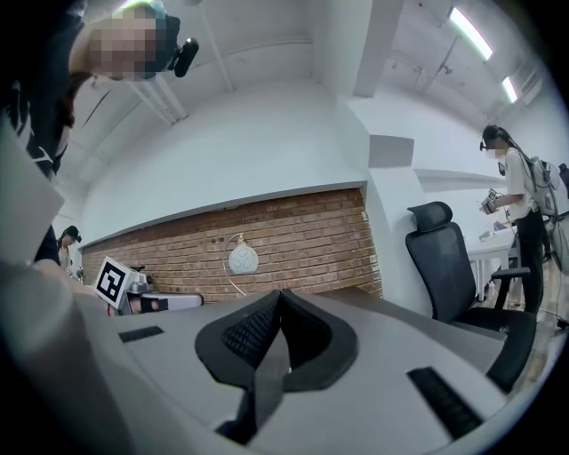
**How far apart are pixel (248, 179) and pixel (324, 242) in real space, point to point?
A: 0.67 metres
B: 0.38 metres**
A: 0.67 metres

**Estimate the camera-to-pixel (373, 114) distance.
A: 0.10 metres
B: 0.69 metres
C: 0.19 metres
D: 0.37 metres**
B: 0.69 metres

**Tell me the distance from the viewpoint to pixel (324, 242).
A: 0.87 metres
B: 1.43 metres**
A: 0.87 metres

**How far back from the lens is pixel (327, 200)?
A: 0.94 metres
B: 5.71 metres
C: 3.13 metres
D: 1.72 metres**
A: 0.94 metres

